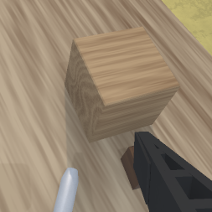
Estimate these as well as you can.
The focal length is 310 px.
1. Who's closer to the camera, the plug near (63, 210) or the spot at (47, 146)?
plug near (63, 210)
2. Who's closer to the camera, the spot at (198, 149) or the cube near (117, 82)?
cube near (117, 82)
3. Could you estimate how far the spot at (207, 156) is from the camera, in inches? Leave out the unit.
9.7
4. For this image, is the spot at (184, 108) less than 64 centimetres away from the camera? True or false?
true
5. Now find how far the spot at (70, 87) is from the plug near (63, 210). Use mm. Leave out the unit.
93
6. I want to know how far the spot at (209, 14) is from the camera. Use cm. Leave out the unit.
156.4
